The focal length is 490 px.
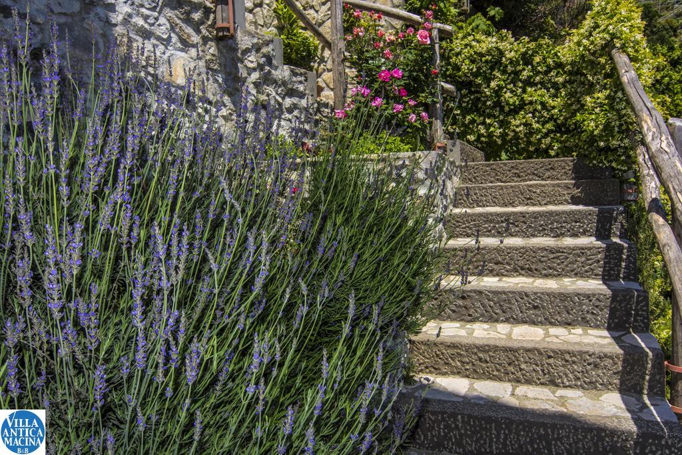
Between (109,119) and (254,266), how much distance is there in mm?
965

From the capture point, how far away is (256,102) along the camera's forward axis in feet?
9.16

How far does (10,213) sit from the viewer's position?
1357mm

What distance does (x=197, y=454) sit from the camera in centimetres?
131

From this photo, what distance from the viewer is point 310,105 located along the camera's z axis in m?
4.05

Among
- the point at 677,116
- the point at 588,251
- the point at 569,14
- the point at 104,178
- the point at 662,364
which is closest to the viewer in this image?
the point at 104,178

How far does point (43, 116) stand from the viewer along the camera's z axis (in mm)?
1690

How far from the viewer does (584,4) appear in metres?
8.81

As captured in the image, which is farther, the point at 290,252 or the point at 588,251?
the point at 588,251

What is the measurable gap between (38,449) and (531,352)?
2.11 m

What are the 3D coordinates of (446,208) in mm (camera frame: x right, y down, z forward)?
(841, -149, 3916)

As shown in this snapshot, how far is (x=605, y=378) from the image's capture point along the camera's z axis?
2.35 meters

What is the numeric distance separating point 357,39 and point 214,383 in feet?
14.3

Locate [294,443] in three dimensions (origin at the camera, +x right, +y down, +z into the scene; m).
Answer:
(-0.13, 0.61, 1.40)

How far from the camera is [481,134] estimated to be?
6.02 m

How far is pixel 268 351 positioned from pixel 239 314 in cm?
28

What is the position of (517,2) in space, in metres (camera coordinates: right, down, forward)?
(3.00, -3.84, 8.38)

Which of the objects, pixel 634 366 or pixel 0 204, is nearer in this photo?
pixel 0 204

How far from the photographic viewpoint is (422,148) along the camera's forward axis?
3.97m

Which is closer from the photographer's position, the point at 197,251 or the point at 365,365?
the point at 197,251

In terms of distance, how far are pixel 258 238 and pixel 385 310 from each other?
77 cm

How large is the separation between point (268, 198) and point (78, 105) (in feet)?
2.48

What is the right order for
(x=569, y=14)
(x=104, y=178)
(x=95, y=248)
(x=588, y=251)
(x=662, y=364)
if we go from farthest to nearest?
(x=569, y=14), (x=588, y=251), (x=662, y=364), (x=104, y=178), (x=95, y=248)
